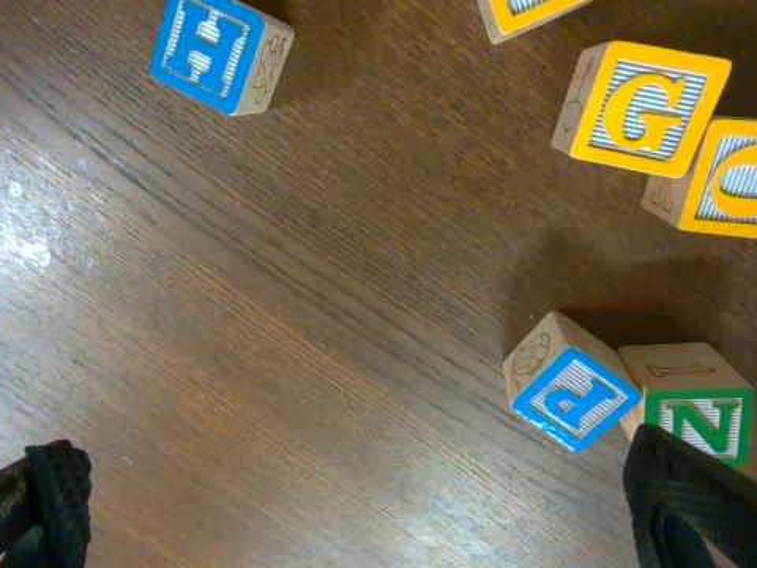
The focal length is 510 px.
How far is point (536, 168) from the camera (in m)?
0.175
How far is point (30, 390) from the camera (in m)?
0.258
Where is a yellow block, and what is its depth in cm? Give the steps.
Pixel: (745, 194)
Edge pixels: (736, 235), (746, 120)
Apparent size = √((746 − 736)² + (235 − 120)²) = 115 px
Actual size ≈ 3.0 cm
Depth = focal length × actual size ÷ apparent size = 510 × 3.0 ÷ 115 = 13.3 cm
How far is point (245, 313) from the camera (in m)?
0.217
